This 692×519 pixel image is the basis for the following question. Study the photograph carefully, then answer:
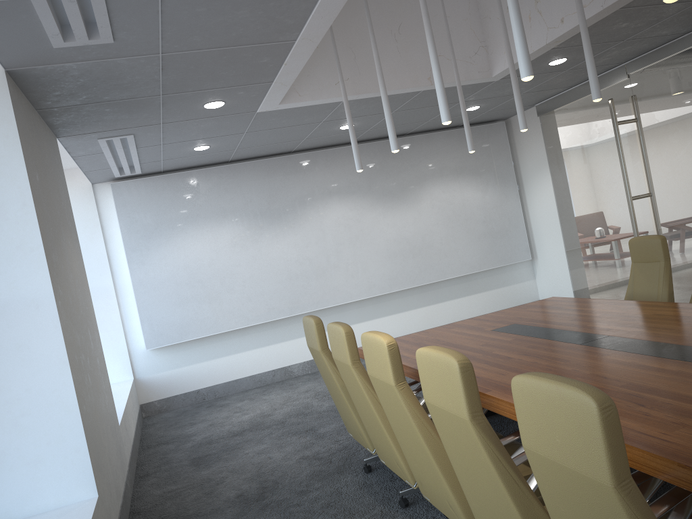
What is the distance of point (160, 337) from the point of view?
8732 mm

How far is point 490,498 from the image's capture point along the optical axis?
8.49ft

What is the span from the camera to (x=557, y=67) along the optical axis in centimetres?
733

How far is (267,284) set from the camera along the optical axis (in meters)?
9.22

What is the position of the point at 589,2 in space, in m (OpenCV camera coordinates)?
(2.20, -2.32, 5.41)

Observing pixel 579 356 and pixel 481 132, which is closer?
pixel 579 356

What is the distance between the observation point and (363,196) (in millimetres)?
9709

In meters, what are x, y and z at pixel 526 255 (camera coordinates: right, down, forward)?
(3.17, -0.08, 10.56)

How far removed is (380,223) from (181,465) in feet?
16.4

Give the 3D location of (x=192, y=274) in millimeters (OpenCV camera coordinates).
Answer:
(-2281, 216, 8890)

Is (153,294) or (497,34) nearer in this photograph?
(497,34)

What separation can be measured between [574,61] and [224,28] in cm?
480

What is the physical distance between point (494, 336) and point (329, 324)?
1.66m

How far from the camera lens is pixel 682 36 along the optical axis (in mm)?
6979

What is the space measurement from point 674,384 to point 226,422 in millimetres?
5723

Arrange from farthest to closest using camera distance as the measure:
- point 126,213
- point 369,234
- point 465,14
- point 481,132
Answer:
1. point 481,132
2. point 369,234
3. point 126,213
4. point 465,14

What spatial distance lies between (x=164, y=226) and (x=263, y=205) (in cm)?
149

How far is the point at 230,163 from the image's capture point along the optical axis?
931cm

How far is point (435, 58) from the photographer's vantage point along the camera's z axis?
427 centimetres

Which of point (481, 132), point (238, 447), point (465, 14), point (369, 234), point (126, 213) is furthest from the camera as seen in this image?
point (481, 132)

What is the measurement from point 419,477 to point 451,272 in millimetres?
6735

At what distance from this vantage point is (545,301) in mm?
6388

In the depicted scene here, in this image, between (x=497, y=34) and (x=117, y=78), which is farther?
(x=497, y=34)
